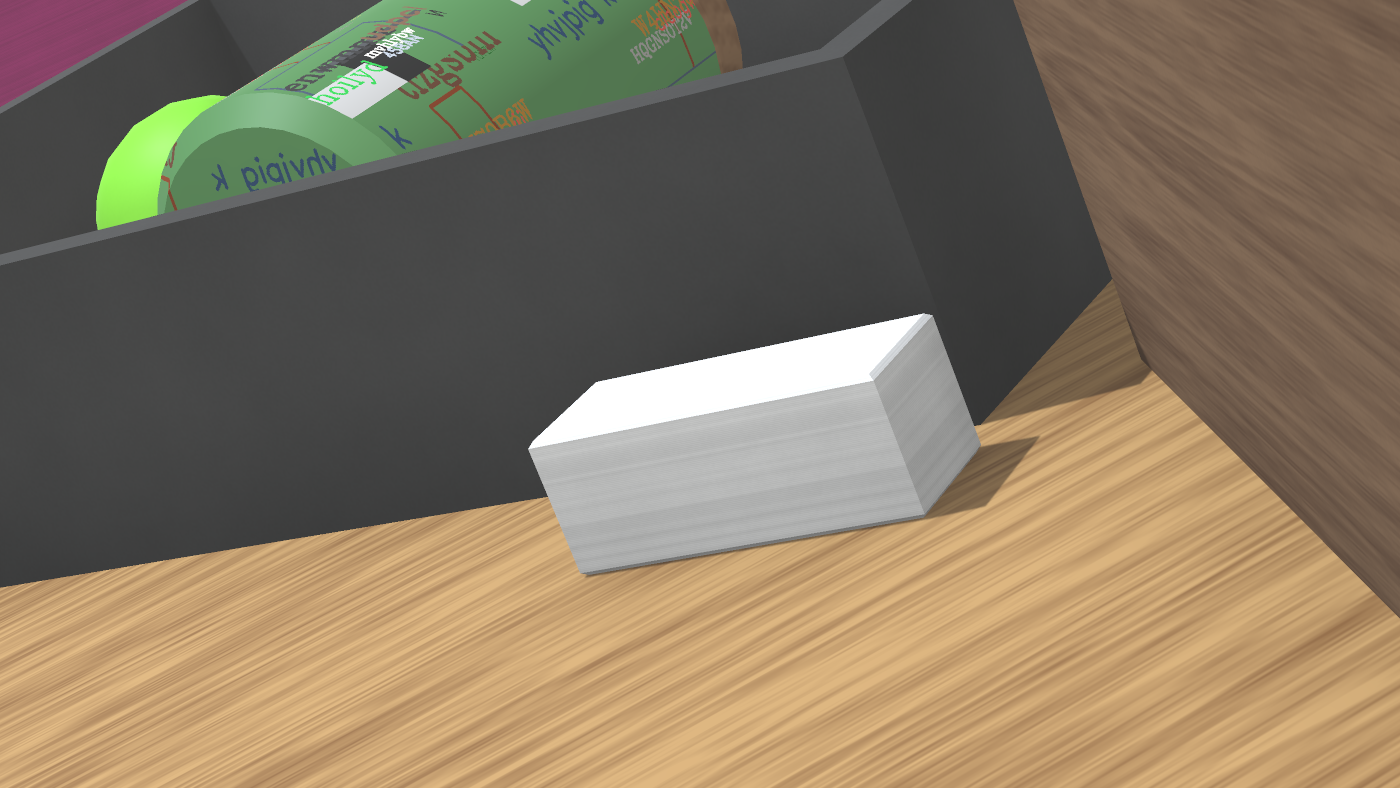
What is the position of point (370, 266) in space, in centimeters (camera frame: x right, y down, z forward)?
(-6.7, -2.6, 65.7)

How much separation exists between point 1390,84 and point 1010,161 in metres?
0.281

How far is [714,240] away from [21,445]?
199mm

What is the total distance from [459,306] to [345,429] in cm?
4.7

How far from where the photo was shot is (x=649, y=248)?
622 millimetres

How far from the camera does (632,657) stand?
558mm

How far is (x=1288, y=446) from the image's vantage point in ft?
1.613

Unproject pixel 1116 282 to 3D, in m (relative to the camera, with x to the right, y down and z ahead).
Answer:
(0.077, -0.021, 0.596)

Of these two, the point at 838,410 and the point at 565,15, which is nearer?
the point at 838,410

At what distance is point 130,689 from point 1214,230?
26.6 centimetres

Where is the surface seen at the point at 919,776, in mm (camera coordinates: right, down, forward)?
(32, 56, 470)

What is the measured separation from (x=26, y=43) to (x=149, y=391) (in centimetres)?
167.6

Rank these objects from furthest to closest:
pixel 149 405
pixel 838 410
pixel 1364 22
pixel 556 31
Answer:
pixel 556 31 → pixel 149 405 → pixel 838 410 → pixel 1364 22

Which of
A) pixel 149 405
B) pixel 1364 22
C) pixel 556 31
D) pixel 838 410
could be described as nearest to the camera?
pixel 1364 22

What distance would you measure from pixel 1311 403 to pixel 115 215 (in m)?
0.480

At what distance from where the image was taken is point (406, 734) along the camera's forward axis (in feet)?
1.852

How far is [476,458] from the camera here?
66.6cm

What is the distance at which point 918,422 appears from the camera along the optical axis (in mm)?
571

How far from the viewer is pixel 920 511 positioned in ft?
1.861

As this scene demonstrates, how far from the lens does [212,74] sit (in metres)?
1.024

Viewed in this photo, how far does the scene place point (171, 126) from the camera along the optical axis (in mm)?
868

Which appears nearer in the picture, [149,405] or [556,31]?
[149,405]

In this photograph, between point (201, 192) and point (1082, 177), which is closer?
point (1082, 177)
